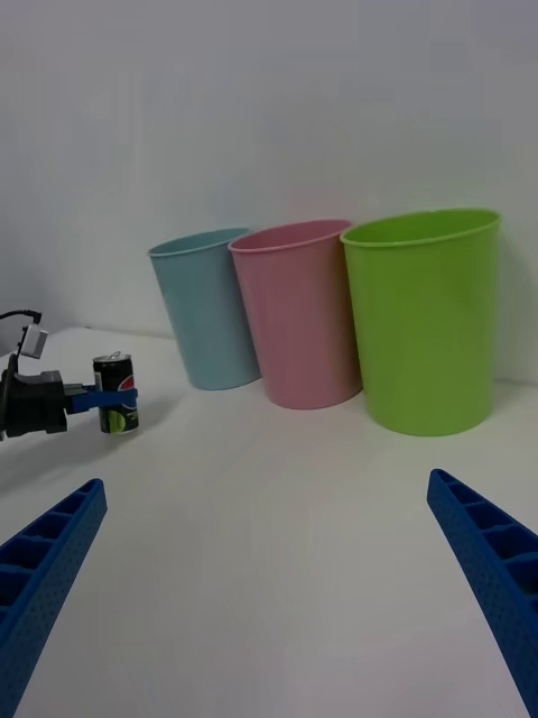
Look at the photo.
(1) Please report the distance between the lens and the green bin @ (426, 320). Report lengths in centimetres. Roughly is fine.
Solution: About 41cm
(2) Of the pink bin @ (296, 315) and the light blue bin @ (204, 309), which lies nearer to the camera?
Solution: The pink bin
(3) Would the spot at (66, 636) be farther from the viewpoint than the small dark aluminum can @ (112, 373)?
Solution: Nope
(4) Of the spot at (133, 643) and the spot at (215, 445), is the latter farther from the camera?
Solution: Yep
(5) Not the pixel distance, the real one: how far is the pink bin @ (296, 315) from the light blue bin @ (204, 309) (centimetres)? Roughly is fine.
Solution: About 16cm
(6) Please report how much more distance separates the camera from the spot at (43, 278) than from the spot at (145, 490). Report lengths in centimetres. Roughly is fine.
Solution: About 60cm
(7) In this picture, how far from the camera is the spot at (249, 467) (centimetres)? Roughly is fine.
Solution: About 49cm
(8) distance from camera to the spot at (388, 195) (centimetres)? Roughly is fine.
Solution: About 52cm
